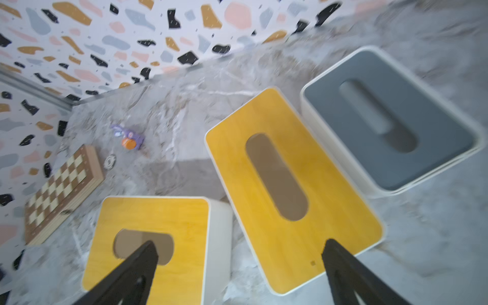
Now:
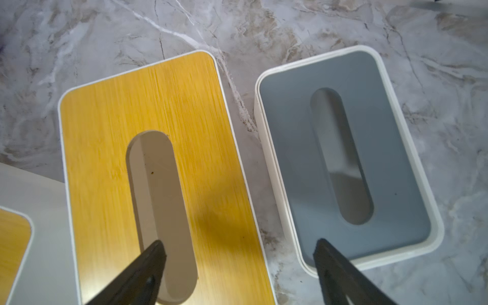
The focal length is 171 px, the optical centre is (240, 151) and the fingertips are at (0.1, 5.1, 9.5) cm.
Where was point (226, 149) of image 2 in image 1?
[299, 128]
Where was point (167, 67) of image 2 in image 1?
[252, 102]
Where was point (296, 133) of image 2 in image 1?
[339, 110]
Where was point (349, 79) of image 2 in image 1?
[361, 68]
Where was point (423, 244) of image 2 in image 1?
[472, 147]
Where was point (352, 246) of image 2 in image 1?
[413, 166]
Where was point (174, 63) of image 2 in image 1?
[256, 98]
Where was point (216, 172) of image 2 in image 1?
[297, 141]
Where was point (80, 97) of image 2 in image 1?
[214, 132]
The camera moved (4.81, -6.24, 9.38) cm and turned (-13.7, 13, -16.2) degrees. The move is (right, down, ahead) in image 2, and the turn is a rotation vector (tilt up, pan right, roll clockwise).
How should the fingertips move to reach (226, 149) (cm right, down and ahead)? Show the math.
Match in image 1: (299, 128)
Lens distortion: small
With the camera's turn undone = (299, 128) rotated by (13.7, -13, 16.2) degrees = (270, 99)
Parallax in y = 99 − 149 = -50 px
Pixels from centre = 99 − 151 = -52 px
Depth = (focal length × move down − pixels from centre × move ahead) ÷ parallax = (171 × (-6.24) − (-52) × 9.38) ÷ (-50) = (-1067.04 − (-487.76)) ÷ (-50) = -579.28 ÷ (-50) = 11.6 cm
Right of the camera = (x − centre x) × depth ÷ focal length = (226 − 240) × 11.6 ÷ 171 = -0.9 cm
Down from the camera = (y − centre y) × depth ÷ focal length = (149 − 151) × 11.6 ÷ 171 = -0.1 cm
From the fingertips = (right, down, depth) − fingertips = (-0.9, -0.1, 11.6) − (0.1, 5.1, 9.5) = (-1.0, -5.2, 2.1) cm
If I closed now, would that point be between the fingertips? no
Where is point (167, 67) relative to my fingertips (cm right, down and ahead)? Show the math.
Match in image 1: (252, 102)
Lens distortion: small
With the camera's turn undone = (252, 102) rotated by (13.7, -13, 16.2) degrees = (233, 54)
Parallax in x = 233 − 167 = 66 px
Pixels from centre = 233 − 240 = -7 px
Depth = (focal length × move right − pixels from centre × move ahead) ÷ parallax = (171 × 4.81 − (-7) × 9.38) ÷ 66 = (822.51 − (-65.66)) ÷ 66 = 888.17 ÷ 66 = 13.5 cm
Right of the camera ≈ -5.8 cm
Down from the camera ≈ -6.2 cm
From the fingertips = (right, down, depth) − fingertips = (-5.8, -6.2, 13.5) − (0.1, 5.1, 9.5) = (-5.9, -11.3, 4.0) cm
If I closed now, would that point be between the fingertips? no
